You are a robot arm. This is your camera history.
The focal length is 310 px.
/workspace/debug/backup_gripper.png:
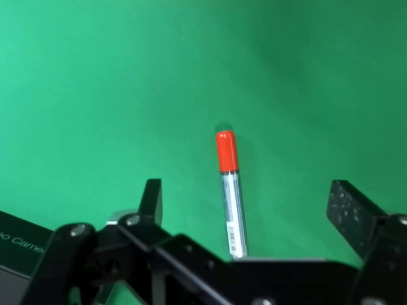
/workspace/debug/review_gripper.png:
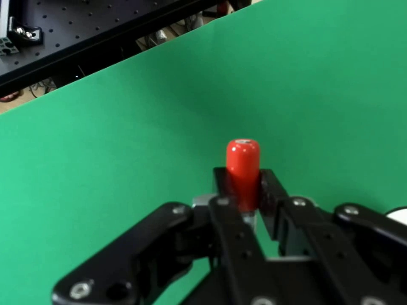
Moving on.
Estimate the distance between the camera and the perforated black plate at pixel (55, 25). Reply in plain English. 17.3 inches from the camera.
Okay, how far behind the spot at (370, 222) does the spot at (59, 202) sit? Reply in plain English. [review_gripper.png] The spot at (59, 202) is 9.3 inches farther back.
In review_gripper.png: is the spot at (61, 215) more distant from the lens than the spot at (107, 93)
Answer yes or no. no
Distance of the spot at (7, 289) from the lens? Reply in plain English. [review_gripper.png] It's about 12.5 inches away.
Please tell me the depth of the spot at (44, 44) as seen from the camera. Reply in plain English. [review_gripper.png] Approximately 16.8 inches.
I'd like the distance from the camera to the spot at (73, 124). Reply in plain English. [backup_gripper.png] 11.6 inches from the camera.
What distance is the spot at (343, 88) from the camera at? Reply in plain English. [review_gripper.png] Somewhere near 15.6 inches.
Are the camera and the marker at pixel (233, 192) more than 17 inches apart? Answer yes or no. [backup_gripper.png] no
